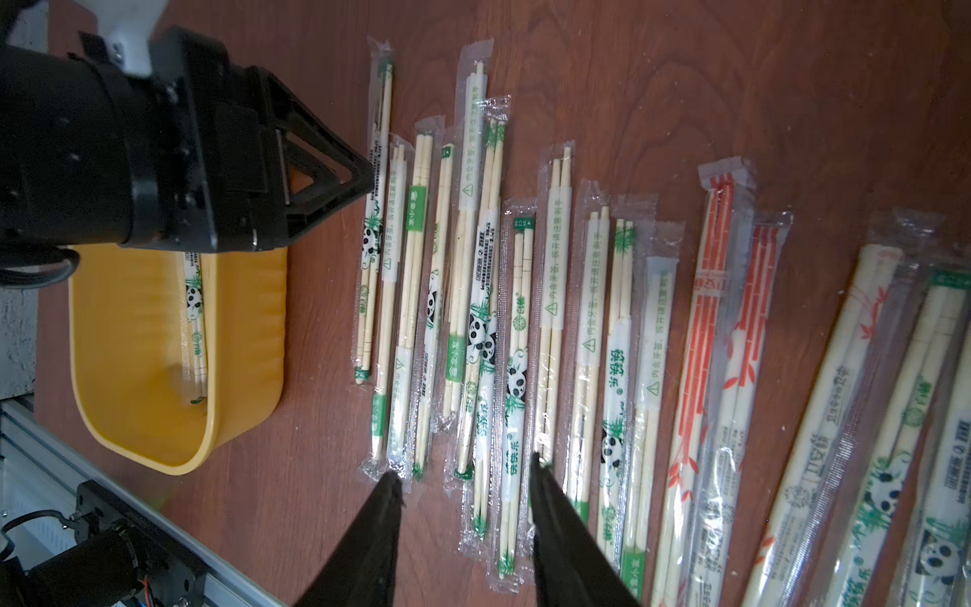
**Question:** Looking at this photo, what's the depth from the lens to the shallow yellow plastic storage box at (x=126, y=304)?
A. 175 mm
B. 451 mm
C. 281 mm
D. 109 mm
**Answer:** C.

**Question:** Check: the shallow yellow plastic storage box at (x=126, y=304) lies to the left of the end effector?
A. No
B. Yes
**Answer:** B.

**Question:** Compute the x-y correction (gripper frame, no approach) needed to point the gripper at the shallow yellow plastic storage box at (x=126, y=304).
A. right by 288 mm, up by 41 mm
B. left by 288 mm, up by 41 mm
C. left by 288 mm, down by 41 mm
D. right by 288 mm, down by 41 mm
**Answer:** C.

